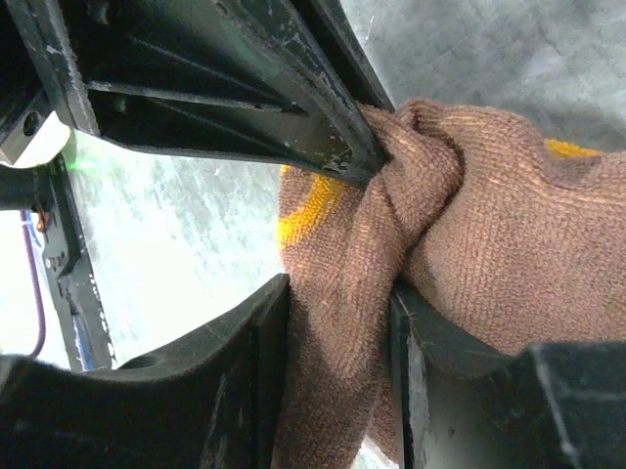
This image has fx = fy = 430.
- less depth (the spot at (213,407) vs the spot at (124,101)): spot at (213,407)
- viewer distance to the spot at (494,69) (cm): 11.9
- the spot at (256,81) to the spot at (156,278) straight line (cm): 23.5
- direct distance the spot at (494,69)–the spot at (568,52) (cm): 2.0
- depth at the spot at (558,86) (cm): 10.7
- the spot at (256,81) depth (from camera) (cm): 10.4
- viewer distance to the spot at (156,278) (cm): 30.8
